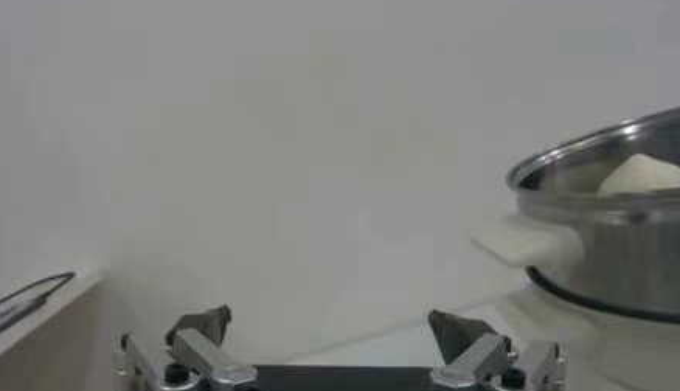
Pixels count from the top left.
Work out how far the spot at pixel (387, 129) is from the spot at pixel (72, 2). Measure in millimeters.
approx. 445 millimetres
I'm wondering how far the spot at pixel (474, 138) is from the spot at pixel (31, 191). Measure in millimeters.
approx. 606 millimetres
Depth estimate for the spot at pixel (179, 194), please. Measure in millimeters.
approx. 684 millimetres
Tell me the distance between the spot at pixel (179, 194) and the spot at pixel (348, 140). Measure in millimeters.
approx. 240 millimetres
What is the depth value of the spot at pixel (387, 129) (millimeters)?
approx. 673 millimetres
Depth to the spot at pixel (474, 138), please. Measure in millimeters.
approx. 677 millimetres
